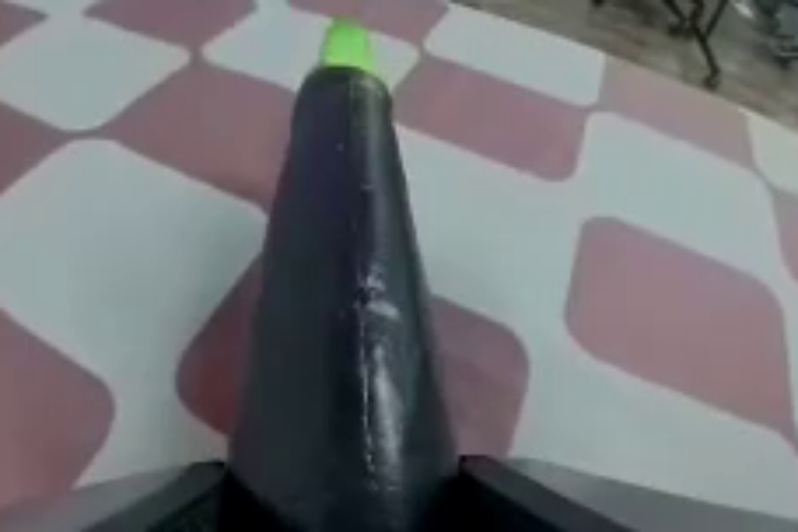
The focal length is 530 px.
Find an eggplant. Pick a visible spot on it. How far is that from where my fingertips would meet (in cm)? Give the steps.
Where the fingertips would meet: at (382, 438), depth ~ 11.0 cm
Eggplant: at (351, 348), depth ~ 10.0 cm
Ahead = object depth - fingertip depth = 10.0 - 11.0 = -1.0 cm
Right of the fingertips ~ -0.7 cm
Down from the fingertips ~ -2.4 cm
Straight-line distance = sqrt(ahead**2 + right**2 + down**2) = sqrt((-1.0)**2 + (-0.7)**2 + (-2.4)**2) = 2.7 cm
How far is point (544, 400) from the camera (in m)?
0.130
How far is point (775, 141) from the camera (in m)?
0.234
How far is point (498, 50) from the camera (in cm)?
25.9
